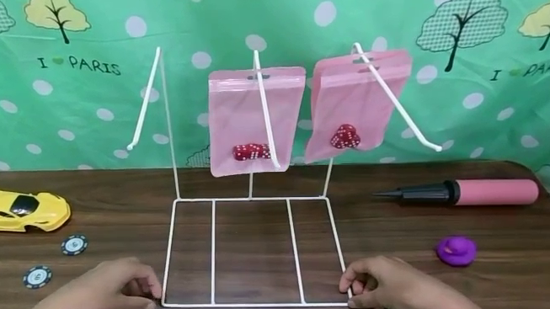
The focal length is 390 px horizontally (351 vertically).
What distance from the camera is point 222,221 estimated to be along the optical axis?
0.616 meters

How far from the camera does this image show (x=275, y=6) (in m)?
0.462

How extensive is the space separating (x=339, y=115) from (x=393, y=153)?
10.91 inches

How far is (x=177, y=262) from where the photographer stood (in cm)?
54.8

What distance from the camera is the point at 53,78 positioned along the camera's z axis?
545 millimetres

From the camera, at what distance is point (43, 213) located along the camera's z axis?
1.892 feet

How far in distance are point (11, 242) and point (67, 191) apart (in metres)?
0.137

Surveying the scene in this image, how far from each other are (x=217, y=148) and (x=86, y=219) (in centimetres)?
30.0

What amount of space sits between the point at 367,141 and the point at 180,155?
312 millimetres

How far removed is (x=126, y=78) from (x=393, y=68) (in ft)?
1.118

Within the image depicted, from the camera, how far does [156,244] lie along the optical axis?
0.571m

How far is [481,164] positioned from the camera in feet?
2.521

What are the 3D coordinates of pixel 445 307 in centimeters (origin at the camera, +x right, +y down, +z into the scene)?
(17.4, 17.5, 41.2)

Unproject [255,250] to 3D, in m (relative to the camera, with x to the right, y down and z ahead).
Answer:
(-0.029, 0.159, 0.575)

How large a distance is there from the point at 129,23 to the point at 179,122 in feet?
0.568

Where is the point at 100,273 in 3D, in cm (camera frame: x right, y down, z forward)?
(-19.2, 14.5, 39.7)

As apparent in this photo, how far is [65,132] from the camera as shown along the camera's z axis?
2.057 ft

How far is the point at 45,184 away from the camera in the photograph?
0.668 meters
